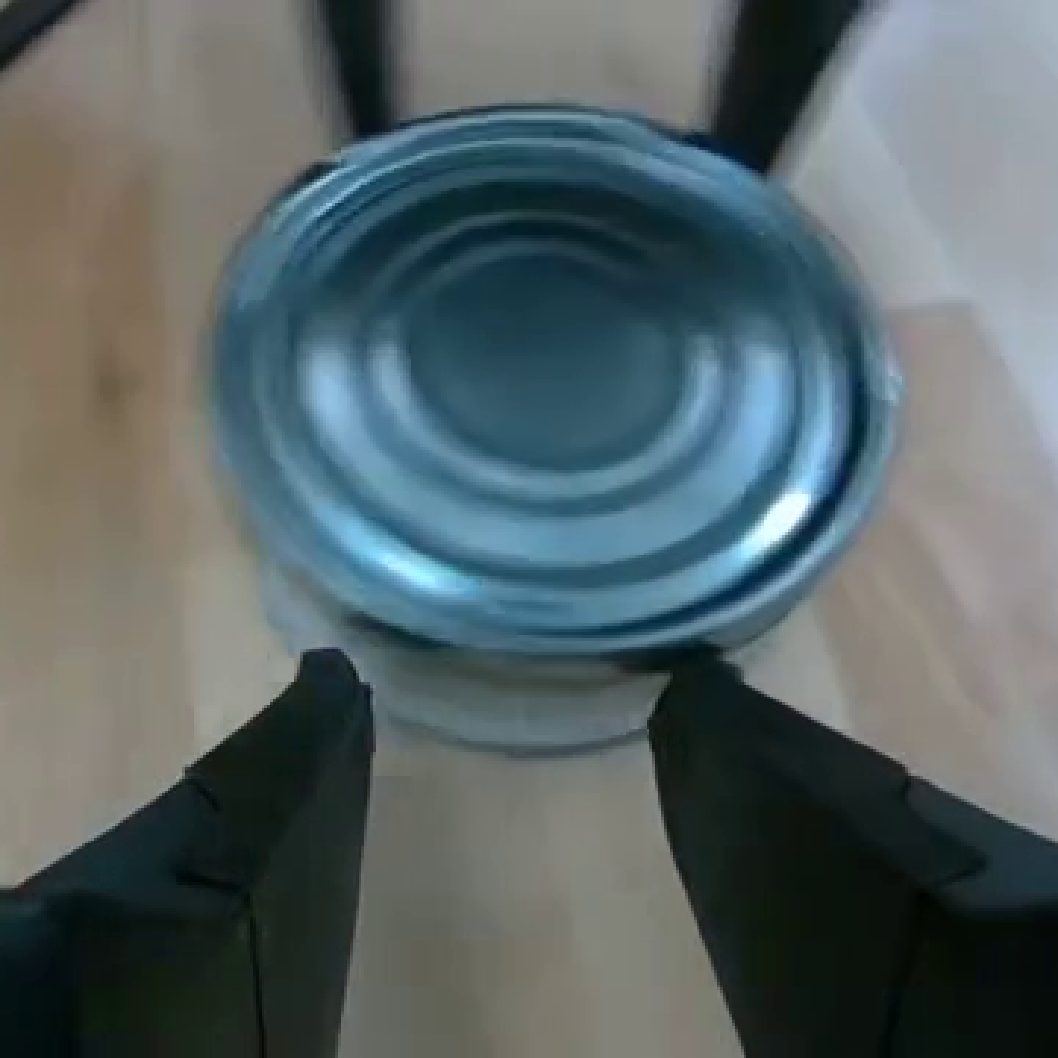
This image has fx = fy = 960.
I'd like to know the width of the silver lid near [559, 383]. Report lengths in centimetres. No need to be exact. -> 8 centimetres
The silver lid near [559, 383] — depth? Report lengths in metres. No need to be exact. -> 0.11 metres
